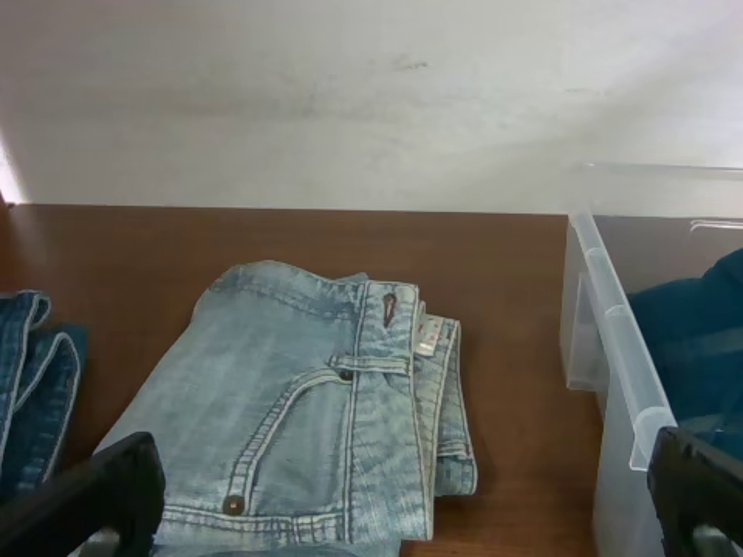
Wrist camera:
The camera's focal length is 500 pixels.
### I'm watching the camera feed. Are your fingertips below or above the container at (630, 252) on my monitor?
Below.

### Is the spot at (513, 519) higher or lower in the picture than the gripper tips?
Lower.

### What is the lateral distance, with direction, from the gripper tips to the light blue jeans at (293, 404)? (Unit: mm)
69 to the left

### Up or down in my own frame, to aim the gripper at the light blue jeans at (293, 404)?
down

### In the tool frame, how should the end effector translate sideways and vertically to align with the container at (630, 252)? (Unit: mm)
165 to the right, then 74 down

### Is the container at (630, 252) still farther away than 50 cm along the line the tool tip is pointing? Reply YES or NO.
NO.

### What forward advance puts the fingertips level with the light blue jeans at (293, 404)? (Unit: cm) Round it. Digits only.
16

